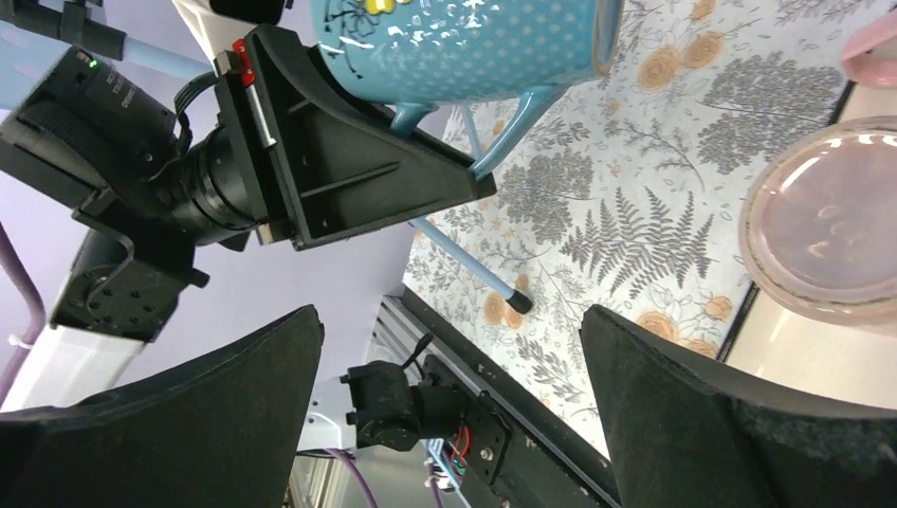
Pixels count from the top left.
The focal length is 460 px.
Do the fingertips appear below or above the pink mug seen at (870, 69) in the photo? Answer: below
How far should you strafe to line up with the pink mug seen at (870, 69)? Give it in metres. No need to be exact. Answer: 0.23 right
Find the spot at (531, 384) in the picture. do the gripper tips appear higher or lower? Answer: higher
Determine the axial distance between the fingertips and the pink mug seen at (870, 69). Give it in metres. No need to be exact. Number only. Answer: 0.16
